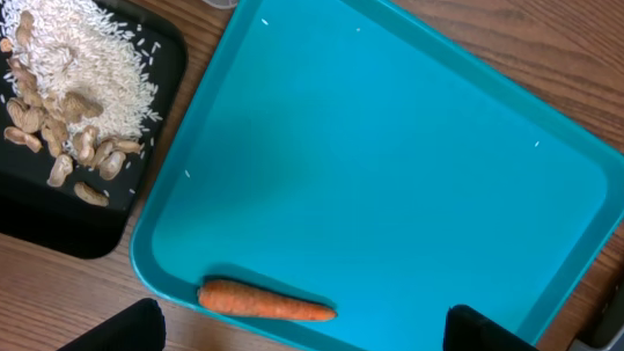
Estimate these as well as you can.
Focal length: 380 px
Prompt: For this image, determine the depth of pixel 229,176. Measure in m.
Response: 0.320 meters

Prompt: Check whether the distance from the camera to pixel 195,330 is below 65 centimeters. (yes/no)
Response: Yes

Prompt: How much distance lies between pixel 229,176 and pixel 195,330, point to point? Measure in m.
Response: 0.154 meters

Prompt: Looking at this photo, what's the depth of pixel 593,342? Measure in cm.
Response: 41.0 centimeters

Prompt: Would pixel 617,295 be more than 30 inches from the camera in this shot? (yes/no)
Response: No

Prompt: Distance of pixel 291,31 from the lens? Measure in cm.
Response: 30.2 centimeters

